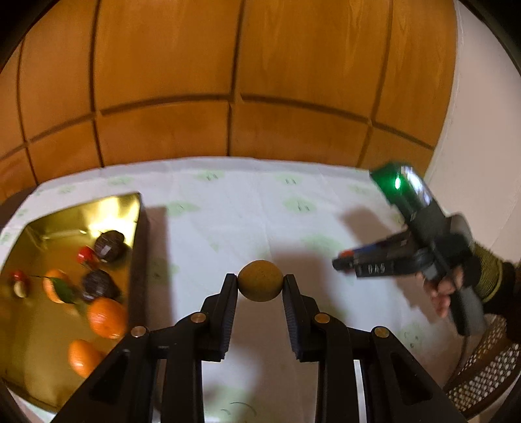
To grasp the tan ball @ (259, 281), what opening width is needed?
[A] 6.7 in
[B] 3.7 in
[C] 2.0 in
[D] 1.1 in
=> D
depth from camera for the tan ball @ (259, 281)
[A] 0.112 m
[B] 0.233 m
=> A
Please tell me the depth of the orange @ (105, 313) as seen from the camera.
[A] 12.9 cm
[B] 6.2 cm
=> A
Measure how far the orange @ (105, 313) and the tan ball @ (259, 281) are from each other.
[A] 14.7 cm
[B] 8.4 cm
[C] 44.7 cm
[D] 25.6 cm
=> A
